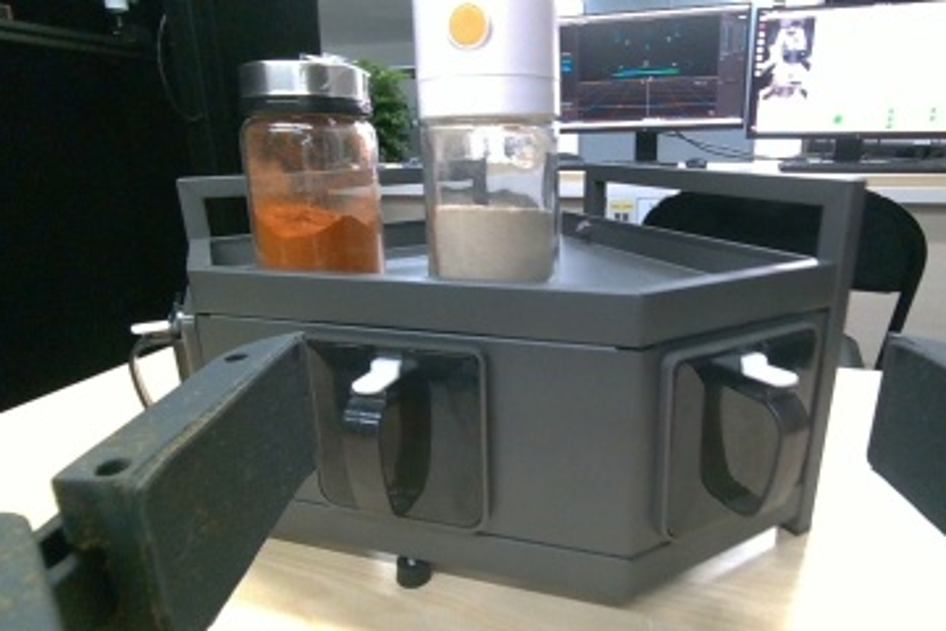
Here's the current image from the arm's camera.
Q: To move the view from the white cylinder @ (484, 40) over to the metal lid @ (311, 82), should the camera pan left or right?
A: left
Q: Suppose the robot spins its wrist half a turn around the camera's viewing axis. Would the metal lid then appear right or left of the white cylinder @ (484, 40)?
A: right
